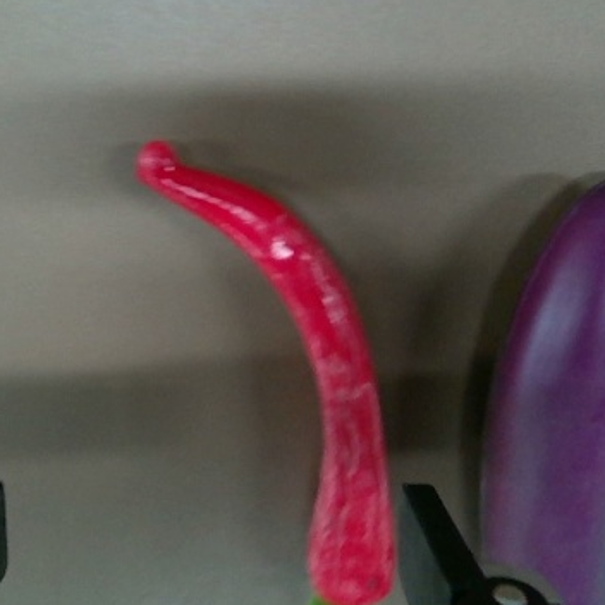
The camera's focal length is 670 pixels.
- Need the left-right offset of the chili pepper at (x=341, y=360) wrt the fingertips. I need it in mm.
- Maybe 37 mm to the right.
- What's the distance from my viewpoint to the chili pepper at (x=341, y=360)? I need it in mm.
- 189 mm or so.
- In the wrist cam, what up/down offset separates the end effector's pointing axis from the chili pepper at (x=341, y=360)? I need it in mm.
- 28 mm up in the wrist view.
